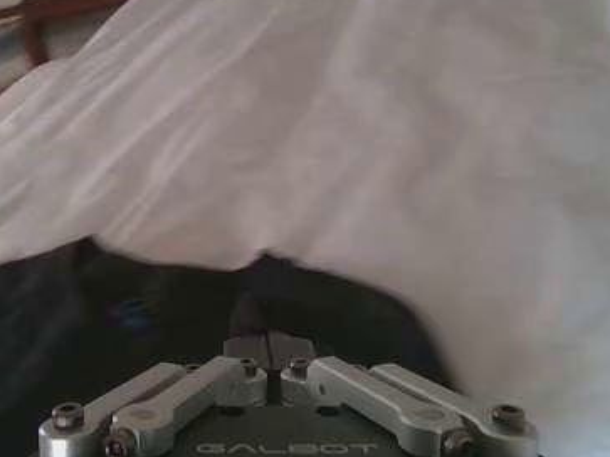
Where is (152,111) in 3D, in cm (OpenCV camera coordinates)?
(-17.1, -13.1, 71.6)

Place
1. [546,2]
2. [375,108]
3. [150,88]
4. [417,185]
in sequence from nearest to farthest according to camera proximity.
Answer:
1. [417,185]
2. [375,108]
3. [546,2]
4. [150,88]

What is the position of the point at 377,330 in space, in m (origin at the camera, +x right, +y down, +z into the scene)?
(0.041, 0.059, 0.394)

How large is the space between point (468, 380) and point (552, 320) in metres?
0.06

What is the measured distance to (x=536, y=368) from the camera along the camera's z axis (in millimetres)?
363

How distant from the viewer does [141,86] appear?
790mm

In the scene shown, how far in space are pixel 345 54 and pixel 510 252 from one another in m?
0.36

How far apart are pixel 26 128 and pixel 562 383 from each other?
68.9 centimetres

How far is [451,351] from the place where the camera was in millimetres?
383

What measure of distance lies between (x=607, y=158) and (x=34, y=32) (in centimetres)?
151.9

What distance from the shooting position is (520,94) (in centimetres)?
56.3

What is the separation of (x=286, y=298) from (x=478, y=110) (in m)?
0.25

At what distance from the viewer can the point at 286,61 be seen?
731 millimetres

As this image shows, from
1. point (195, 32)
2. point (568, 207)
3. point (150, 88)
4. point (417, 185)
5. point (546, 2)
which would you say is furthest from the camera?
point (195, 32)

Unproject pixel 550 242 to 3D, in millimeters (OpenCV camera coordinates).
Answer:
(151, 8, 426)

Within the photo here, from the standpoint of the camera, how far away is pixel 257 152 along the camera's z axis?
1.949 ft

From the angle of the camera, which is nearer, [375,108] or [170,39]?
[375,108]

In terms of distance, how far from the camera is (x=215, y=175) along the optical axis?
576 millimetres

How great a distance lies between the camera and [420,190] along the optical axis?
0.49 m

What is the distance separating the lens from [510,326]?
1.267 feet

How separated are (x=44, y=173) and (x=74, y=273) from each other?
234 millimetres

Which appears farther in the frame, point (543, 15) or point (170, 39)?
point (170, 39)
